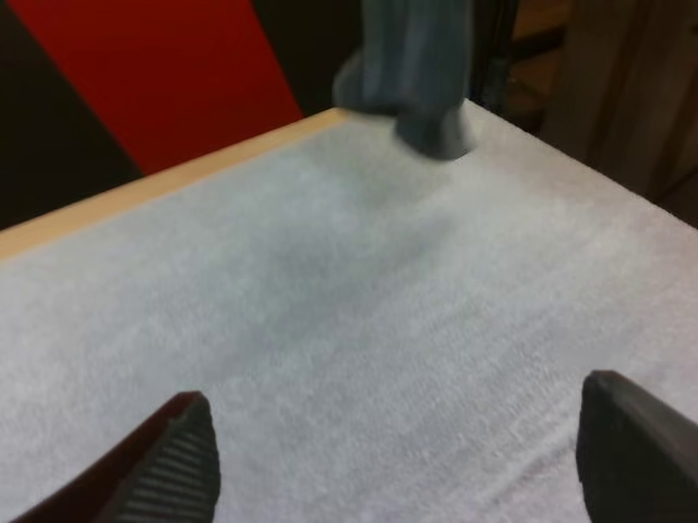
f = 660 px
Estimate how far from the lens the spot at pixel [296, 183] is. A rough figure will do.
~67 cm
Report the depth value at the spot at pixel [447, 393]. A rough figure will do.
~50 cm
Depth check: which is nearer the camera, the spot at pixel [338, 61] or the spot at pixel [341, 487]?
the spot at pixel [341, 487]
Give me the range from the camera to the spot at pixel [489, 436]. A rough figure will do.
~47 cm
